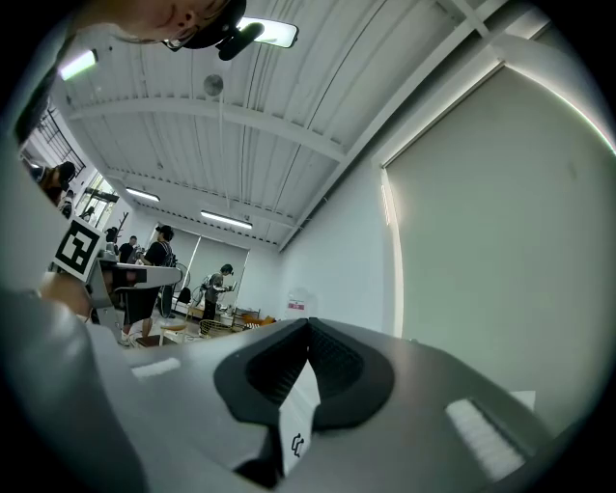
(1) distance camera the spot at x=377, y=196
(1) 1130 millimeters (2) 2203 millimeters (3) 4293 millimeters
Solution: 1
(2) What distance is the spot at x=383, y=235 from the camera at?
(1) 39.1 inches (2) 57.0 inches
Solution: 1
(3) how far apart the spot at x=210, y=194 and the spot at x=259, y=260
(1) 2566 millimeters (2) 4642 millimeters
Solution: 1
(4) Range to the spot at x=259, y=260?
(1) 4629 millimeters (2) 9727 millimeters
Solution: 1
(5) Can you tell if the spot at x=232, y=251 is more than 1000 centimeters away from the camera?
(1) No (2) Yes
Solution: 1
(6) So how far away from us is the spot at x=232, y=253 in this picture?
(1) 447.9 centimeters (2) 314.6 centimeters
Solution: 1
